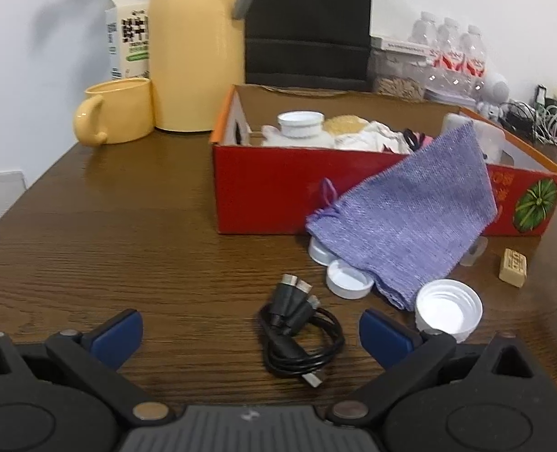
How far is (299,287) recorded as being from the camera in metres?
0.185

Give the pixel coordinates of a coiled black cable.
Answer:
(299,343)

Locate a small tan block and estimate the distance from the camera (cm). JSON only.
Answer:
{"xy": [512, 266], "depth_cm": 21.6}

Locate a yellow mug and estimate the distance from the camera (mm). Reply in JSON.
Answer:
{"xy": [117, 110], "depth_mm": 393}

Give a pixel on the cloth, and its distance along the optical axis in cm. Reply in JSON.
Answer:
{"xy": [404, 220], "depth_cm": 23.6}

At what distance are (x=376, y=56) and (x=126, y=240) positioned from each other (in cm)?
51.3

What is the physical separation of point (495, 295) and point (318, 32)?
499 mm

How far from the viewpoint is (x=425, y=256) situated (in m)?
0.225

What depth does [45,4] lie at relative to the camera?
49.5 centimetres

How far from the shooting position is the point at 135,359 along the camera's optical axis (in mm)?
156

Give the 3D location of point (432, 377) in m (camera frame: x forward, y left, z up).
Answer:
(0.077, -0.041, -0.040)

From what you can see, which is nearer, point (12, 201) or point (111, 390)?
point (111, 390)

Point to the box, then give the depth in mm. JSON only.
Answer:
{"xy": [277, 197], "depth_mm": 233}

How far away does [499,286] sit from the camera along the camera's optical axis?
21.5 centimetres

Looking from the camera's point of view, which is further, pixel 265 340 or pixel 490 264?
pixel 490 264

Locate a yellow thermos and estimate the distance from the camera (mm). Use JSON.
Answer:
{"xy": [199, 38], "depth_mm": 382}

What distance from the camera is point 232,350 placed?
6.61 inches

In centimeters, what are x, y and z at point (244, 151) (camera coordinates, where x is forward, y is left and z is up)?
(21.2, 2.1, 4.7)

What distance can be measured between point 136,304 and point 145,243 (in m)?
0.063

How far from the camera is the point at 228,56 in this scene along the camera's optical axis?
0.413 metres

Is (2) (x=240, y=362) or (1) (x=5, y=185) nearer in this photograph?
(2) (x=240, y=362)

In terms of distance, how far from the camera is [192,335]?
0.174 metres

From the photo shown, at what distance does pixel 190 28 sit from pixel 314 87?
260 mm
